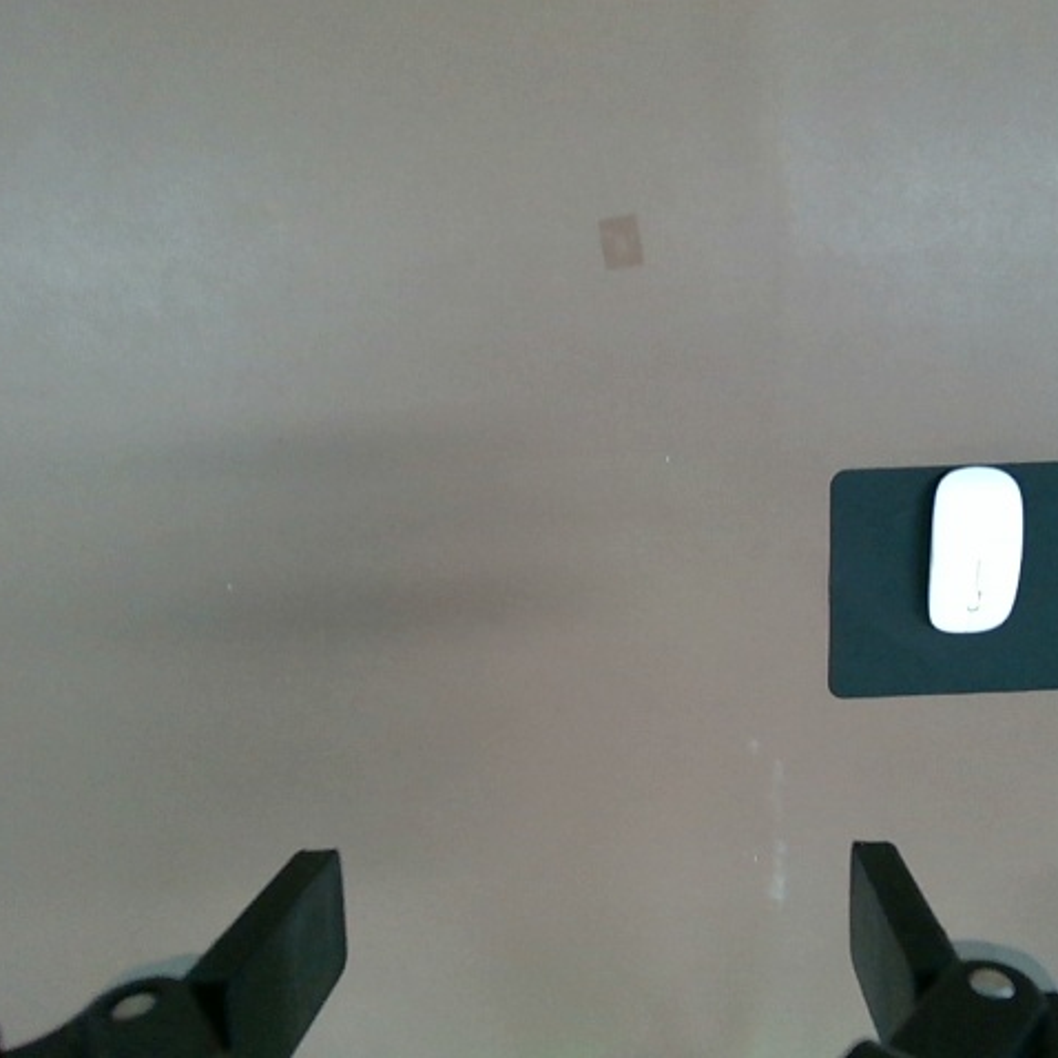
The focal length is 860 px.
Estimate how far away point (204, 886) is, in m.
0.64
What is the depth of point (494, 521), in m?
0.57
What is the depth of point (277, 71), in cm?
50.0
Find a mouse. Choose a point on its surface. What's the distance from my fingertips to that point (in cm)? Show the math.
Where the fingertips would meet: pixel (601, 860), depth ≈ 16.4 cm
Mouse: pixel (974, 552), depth ≈ 56.1 cm
Forward = object depth - fingertip depth = 56.1 - 16.4 = 39.7 cm
Right of the fingertips ≈ 22.0 cm
Down from the fingertips ≈ -5.2 cm
Distance = sqrt(forward^2 + right^2 + down^2) = sqrt(39.7^2 + 22.0^2 + (-5.2)^2) = 45.7 cm
